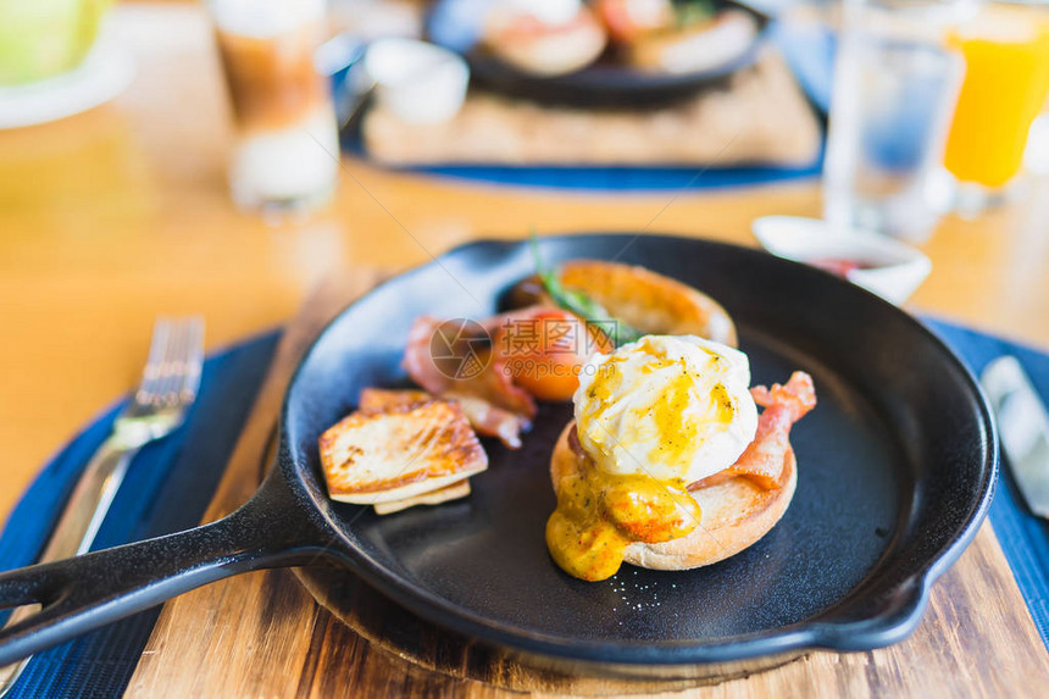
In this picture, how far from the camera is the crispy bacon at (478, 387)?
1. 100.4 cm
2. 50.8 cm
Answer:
2.
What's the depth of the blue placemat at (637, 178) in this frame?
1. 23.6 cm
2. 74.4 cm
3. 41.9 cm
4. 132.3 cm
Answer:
2.
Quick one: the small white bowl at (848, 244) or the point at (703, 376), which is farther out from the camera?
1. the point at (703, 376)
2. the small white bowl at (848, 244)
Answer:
2.
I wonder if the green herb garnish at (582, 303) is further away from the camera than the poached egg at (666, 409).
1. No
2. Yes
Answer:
2.
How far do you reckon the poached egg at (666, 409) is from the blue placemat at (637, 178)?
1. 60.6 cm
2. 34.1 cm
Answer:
2.
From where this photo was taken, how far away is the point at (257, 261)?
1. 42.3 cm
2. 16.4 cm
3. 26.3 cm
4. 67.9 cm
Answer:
4.
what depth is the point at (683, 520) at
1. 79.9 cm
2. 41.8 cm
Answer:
2.
